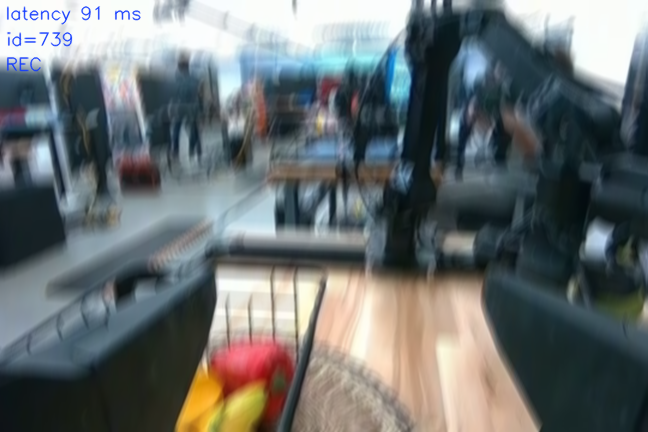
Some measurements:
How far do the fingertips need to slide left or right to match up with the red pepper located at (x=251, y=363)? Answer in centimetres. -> Left 8 centimeters.
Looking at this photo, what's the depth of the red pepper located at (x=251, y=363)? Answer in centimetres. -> Approximately 36 centimeters.
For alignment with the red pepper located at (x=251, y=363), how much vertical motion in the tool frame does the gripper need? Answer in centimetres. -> Down 19 centimeters.
